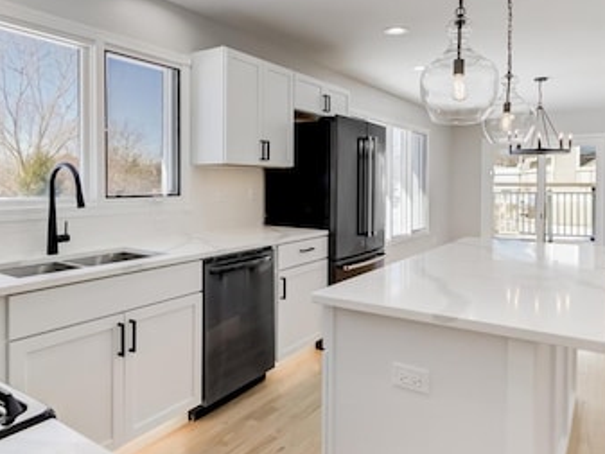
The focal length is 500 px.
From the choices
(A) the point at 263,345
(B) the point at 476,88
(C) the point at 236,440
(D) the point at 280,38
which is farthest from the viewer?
(D) the point at 280,38

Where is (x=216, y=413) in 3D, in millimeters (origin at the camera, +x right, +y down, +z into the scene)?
(-479, 1029, 2916)

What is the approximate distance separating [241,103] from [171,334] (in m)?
1.59

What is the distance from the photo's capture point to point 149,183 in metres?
3.29

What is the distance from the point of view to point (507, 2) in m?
3.14

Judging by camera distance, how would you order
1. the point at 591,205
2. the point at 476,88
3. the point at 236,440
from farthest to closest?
the point at 591,205 > the point at 236,440 > the point at 476,88

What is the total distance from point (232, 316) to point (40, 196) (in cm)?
123

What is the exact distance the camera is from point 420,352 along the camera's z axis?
1.66m

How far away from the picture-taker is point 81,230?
2805 millimetres

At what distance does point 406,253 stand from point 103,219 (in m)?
4.64

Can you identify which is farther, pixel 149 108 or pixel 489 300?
pixel 149 108

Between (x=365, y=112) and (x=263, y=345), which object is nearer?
(x=263, y=345)

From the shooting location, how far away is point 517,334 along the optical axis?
1393 mm

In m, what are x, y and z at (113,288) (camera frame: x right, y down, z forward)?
(-0.84, 0.26, 2.29)

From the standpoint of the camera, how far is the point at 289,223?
4032 mm

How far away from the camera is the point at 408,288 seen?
1851 mm

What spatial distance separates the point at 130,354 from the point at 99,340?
19cm

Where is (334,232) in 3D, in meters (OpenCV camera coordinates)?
(0.24, 0.03, 3.76)

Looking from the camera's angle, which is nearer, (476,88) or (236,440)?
(476,88)

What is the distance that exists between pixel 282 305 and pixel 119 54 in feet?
6.18

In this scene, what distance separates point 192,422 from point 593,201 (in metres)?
7.11

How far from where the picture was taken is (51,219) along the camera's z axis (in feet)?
8.41

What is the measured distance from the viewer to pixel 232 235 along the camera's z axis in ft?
11.4
